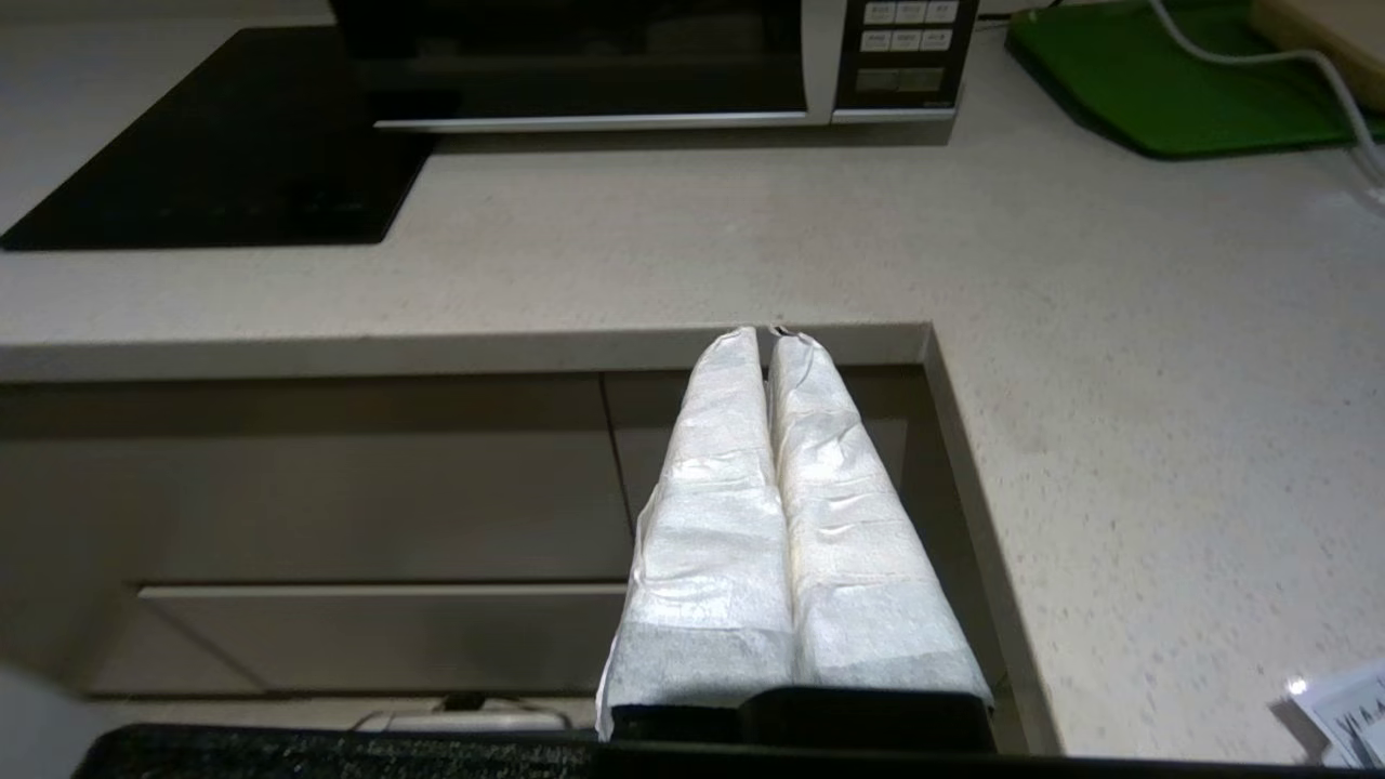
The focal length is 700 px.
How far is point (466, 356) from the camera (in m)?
0.467
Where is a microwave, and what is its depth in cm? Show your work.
Location: (606, 60)
Opposite edges: (353, 66), (962, 66)
Apparent span = 962 - 353 = 609 px
True span ≈ 47.4 cm
Distance from the camera = focal length · true span / apparent span = 700 · 47.4 / 609 = 54.5 cm
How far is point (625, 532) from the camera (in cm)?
66.6
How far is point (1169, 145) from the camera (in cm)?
56.4
